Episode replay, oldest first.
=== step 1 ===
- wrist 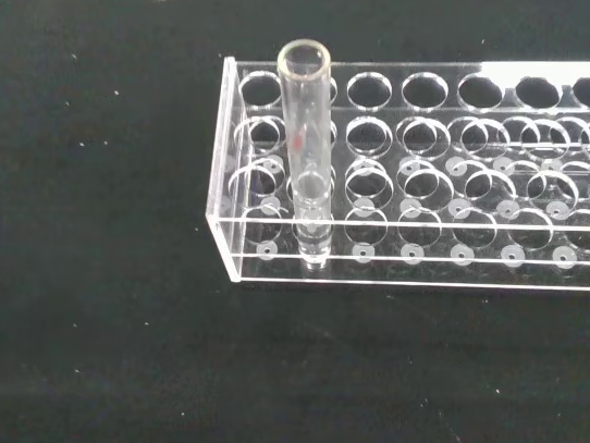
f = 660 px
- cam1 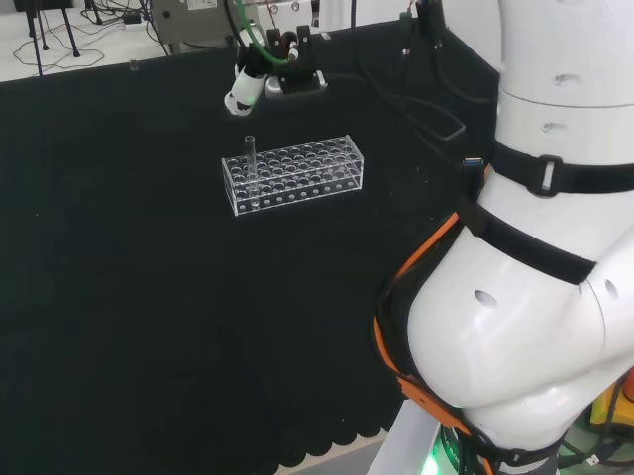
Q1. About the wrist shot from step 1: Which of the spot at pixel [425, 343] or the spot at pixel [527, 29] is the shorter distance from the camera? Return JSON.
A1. {"value": "spot at pixel [425, 343]"}

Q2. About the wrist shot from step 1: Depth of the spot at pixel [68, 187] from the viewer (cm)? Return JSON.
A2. {"value_cm": 35.3}

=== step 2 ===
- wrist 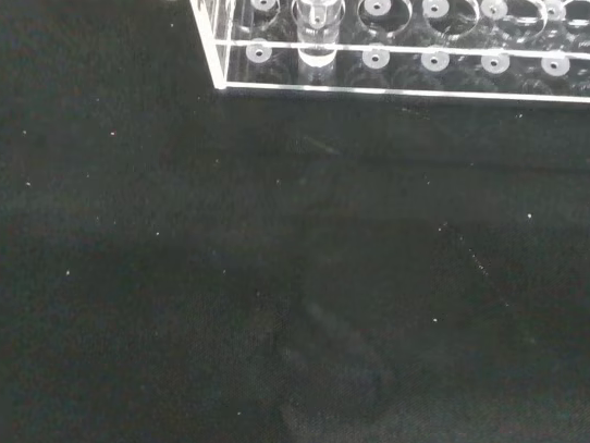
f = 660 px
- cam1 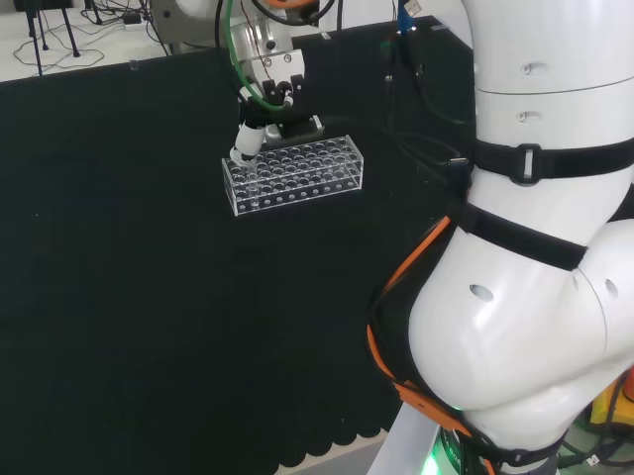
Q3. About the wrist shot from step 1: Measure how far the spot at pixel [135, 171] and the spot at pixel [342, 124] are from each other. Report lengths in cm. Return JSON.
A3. {"value_cm": 12.3}

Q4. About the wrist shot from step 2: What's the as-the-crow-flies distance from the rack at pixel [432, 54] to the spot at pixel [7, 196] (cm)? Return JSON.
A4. {"value_cm": 17.7}

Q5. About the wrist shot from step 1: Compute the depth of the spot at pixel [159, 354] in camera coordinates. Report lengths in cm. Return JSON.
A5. {"value_cm": 31.2}

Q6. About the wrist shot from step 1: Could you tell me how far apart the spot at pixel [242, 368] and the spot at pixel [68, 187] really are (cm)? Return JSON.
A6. {"value_cm": 13.7}

